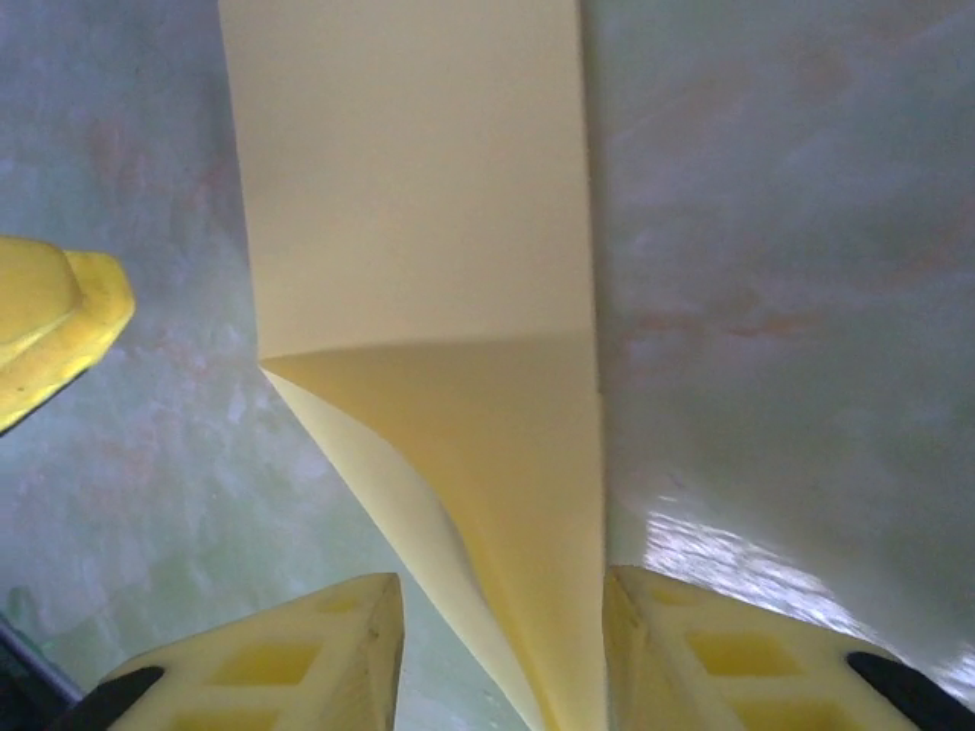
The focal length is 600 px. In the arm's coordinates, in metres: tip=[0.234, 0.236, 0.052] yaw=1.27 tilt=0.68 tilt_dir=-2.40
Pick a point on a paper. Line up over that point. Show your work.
Paper: pixel (412, 133)
Going straight down, the gripper lands at: (610, 519)
Gap right in the picture ≈ -0.049 m
Gap up in the picture ≈ 0.087 m
Picture right, in the arm's axes = (cos(yaw), sin(yaw)) = (cos(1.27), sin(1.27)) = (0.296, 0.955)
Picture up, in the arm's axes = (-sin(yaw), cos(yaw)) = (-0.955, 0.296)
Move = gap right × picture right + gap up × picture up = -0.049 × (0.296, 0.955) + 0.087 × (-0.955, 0.296) = (-0.098, -0.021) m
New position = tip + move = (0.234, 0.236) + (-0.098, -0.021) = (0.136, 0.215) m
Length of the move = √((-0.098)² + (-0.021)²) = 0.100 m
Lined up already (within 0.02 m)? 0.100 ≥ 0.02, so no
